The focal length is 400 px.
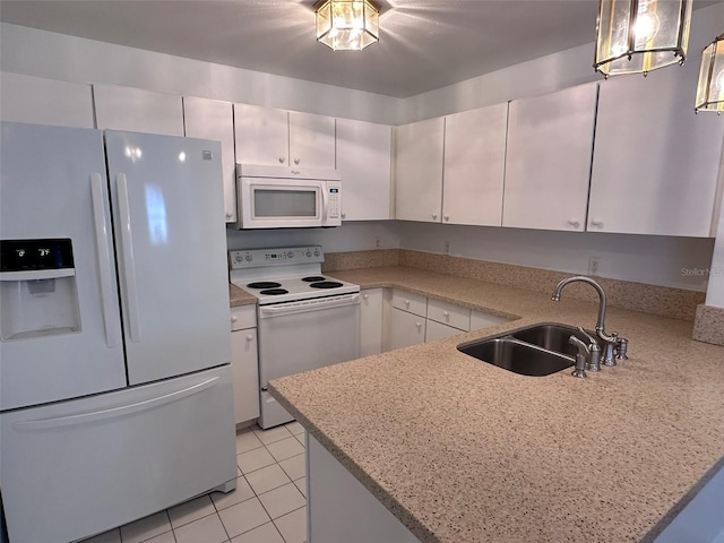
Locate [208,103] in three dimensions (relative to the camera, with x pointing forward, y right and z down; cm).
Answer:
(242, -94, -103)

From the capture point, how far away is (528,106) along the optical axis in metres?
2.30

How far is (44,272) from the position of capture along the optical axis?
1.46 m

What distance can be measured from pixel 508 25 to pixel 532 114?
49cm

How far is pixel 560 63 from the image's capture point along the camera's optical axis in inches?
96.7

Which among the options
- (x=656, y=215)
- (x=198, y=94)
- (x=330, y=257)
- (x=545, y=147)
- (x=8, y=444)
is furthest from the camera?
(x=330, y=257)

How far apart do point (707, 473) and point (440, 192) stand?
7.45 feet

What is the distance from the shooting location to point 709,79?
3.80ft

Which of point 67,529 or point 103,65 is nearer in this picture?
point 67,529

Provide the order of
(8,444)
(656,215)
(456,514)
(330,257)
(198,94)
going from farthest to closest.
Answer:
(330,257) → (198,94) → (656,215) → (8,444) → (456,514)

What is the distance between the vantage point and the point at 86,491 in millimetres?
1658

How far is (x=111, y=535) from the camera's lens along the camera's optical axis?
179cm

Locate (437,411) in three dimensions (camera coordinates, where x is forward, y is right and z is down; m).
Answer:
(1.09, 0.21, 0.39)

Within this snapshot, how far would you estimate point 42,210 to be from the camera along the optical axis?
146 cm

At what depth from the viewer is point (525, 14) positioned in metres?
1.96

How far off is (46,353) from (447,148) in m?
2.51

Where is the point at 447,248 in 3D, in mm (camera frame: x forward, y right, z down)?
(3340, 719, -195)

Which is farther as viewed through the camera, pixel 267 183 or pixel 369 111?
pixel 369 111

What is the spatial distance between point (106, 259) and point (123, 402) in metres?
0.62

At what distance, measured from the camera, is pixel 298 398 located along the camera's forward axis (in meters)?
1.16

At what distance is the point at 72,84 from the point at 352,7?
1.49 meters

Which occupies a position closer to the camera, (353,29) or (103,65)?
(353,29)

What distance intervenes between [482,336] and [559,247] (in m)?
1.24
